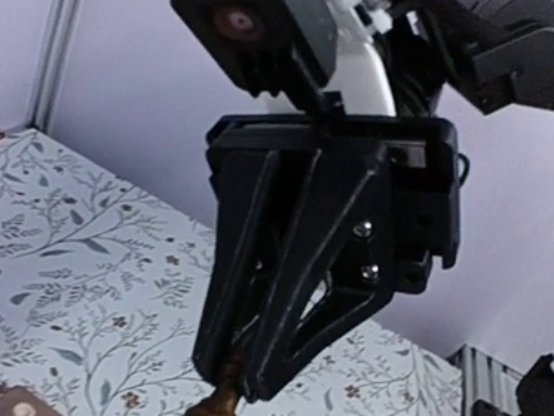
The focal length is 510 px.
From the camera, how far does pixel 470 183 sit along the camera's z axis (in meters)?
0.613

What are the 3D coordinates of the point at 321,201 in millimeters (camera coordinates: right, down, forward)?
(14, -2, 158)

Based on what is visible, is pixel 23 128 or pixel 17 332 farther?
pixel 23 128

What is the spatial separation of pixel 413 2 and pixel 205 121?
0.482 m

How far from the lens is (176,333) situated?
475 millimetres

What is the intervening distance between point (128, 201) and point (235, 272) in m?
0.509

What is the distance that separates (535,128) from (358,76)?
48.9 cm

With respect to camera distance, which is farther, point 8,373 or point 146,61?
point 146,61

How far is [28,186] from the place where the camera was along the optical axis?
0.569 metres

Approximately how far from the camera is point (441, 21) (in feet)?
0.734

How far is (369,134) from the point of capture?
17.9 centimetres

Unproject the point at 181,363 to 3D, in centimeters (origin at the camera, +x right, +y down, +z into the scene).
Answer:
(-8.7, 14.2, 44.4)

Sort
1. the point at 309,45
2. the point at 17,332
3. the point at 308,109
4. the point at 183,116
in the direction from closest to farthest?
the point at 309,45 → the point at 308,109 → the point at 17,332 → the point at 183,116

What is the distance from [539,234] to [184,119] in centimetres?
50.2

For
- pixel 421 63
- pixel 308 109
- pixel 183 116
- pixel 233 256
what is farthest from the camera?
pixel 183 116

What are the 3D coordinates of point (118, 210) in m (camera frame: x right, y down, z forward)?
(-0.197, 0.002, 0.607)

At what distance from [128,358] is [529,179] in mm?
509

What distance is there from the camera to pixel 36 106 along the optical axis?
72.7 cm

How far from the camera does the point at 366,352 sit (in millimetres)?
574

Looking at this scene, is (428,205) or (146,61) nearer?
(428,205)

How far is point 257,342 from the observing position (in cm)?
14.3

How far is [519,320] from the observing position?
652mm

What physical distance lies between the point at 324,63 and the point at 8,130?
698 mm
